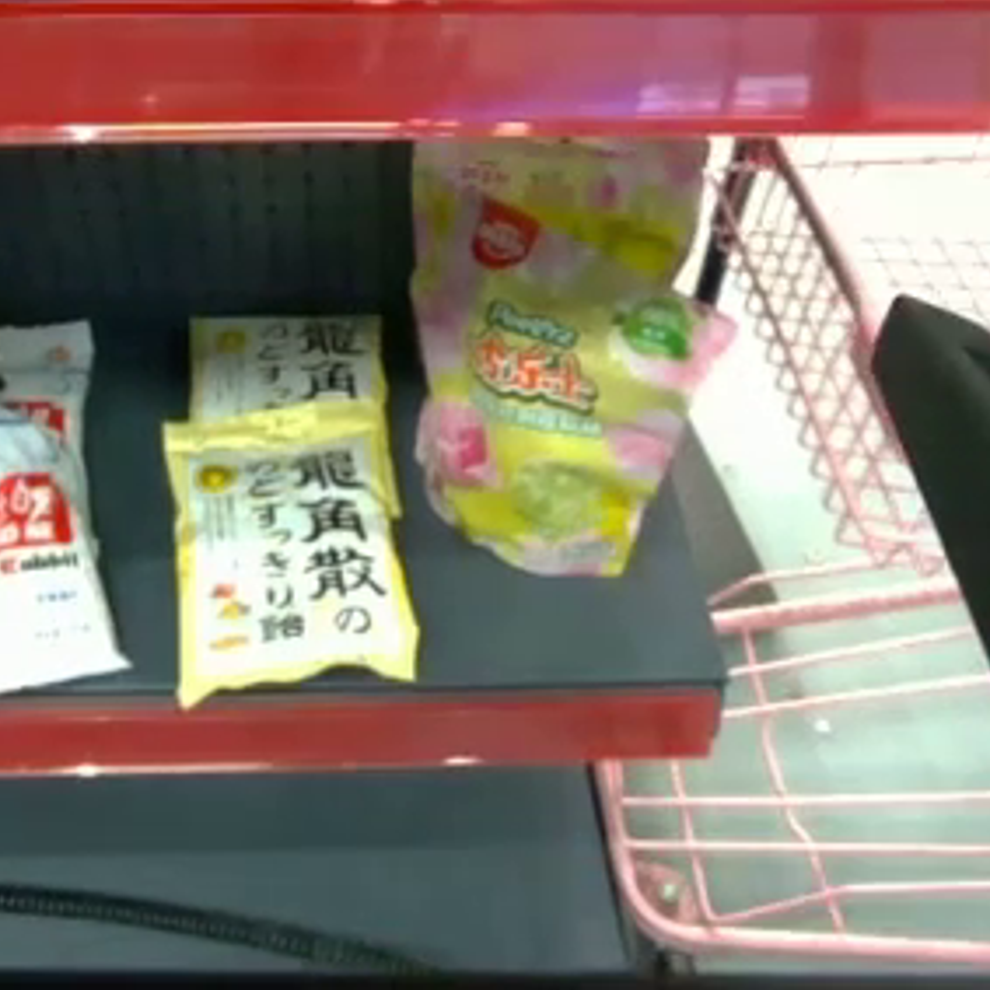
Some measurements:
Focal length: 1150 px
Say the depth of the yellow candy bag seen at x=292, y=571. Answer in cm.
Roughly 61.8 cm from the viewpoint.

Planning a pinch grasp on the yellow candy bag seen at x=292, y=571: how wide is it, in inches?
roughly 4.6 in

